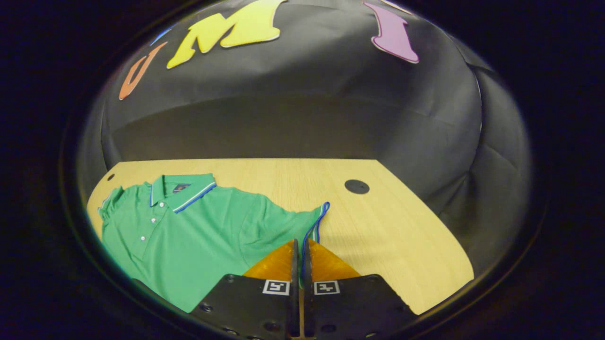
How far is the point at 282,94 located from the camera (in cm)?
27.5

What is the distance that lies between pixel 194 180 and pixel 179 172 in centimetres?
10.1

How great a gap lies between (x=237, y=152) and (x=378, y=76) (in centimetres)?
41.7

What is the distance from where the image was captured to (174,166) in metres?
0.320

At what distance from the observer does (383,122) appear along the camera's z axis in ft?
1.107

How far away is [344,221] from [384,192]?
5.43 inches

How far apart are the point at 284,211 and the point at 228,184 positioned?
5.54 inches

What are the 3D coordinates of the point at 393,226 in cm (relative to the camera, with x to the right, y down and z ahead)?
(14.9, 9.9, 20.5)

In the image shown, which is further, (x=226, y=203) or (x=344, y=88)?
(x=344, y=88)

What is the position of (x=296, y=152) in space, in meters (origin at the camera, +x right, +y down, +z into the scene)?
(-0.018, -0.064, 0.394)

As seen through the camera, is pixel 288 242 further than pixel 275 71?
No

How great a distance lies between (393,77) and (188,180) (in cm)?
54.5

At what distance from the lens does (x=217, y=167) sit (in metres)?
0.334

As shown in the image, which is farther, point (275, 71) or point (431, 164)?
point (431, 164)

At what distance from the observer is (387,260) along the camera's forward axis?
0.150 metres

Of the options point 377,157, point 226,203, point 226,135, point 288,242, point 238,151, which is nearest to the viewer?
point 288,242

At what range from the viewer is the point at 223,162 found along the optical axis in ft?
1.180

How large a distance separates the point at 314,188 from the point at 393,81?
351 mm

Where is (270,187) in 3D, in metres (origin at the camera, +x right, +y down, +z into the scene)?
(-0.063, 0.029, 0.283)

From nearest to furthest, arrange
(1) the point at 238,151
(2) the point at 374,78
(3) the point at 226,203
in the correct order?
(3) the point at 226,203 < (2) the point at 374,78 < (1) the point at 238,151

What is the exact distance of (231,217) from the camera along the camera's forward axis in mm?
196

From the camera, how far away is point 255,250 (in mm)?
155

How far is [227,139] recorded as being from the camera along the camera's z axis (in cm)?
33.7
